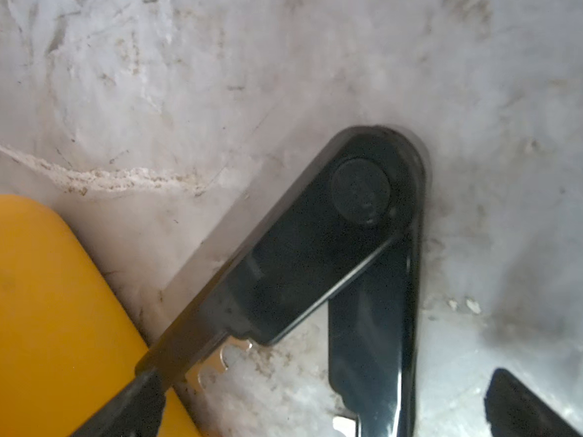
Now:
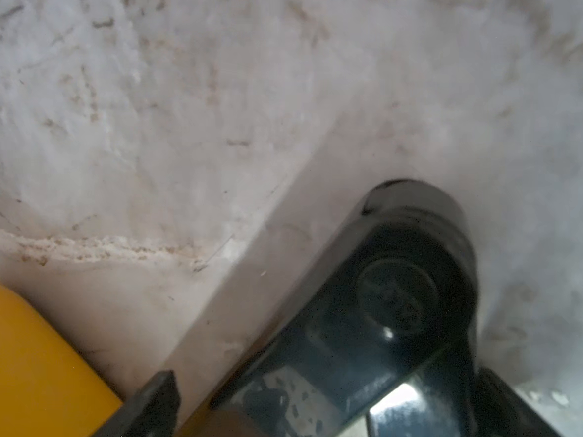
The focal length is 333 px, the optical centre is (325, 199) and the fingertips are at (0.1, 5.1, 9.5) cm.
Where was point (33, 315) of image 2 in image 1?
[70, 234]
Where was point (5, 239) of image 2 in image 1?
[58, 173]
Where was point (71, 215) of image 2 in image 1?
[109, 151]
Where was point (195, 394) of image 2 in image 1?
[183, 304]
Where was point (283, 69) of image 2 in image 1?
[270, 29]
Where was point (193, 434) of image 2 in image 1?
[180, 330]
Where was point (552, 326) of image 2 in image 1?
[464, 238]
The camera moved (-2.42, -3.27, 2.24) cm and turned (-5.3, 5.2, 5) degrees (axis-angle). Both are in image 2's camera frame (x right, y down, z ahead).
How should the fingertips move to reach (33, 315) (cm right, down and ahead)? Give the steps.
Same point in image 1: (70, 234)
Lens distortion: small
Corrected for the turn = (70, 234) rotated by (5.3, -5.2, -5) degrees = (24, 230)
Shift in y = 230 − 315 = -85 px
Pixels from centre = 230 − 199 = 31 px
Depth = (focal length × move down − pixels from centre × move ahead) ÷ shift = (333 × (-3.27) − 31 × 2.24) ÷ (-85) = (-1088.91 − 69.44) ÷ (-85) = -1158.35 ÷ (-85) = 13.6 cm
Right of the camera ≈ -12.0 cm
Down from the camera ≈ 4.4 cm
From the fingertips = (right, down, depth) − fingertips = (-12.0, 4.4, 13.6) − (0.1, 5.1, 9.5) = (-12.1, -0.7, 4.1) cm
Is that point where the fingertips would close? no
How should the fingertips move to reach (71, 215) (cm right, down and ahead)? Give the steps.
Same point in image 1: (109, 151)
Lens distortion: small
Corrected for the turn = (109, 151) rotated by (5.3, -5.2, -5) degrees = (54, 137)
Shift in y = 137 − 215 = -78 px
Pixels from centre = 137 − 199 = -62 px
Depth = (focal length × move down − pixels from centre × move ahead) ÷ shift = (333 × (-3.27) − (-62) × 2.24) ÷ (-78) = (-1088.91 − (-138.88)) ÷ (-78) = -950.03 ÷ (-78) = 12.2 cm
Right of the camera = (x − centre x) × depth ÷ focal length = (71 − 325) × 12.2 ÷ 333 = -9.3 cm
Down from the camera = (y − centre y) × depth ÷ focal length = (215 − 199) × 12.2 ÷ 333 = 0.6 cm
From the fingertips = (right, down, depth) − fingertips = (-9.3, 0.6, 12.2) − (0.1, 5.1, 9.5) = (-9.4, -4.5, 2.7) cm
Is that point where the fingertips would close? no
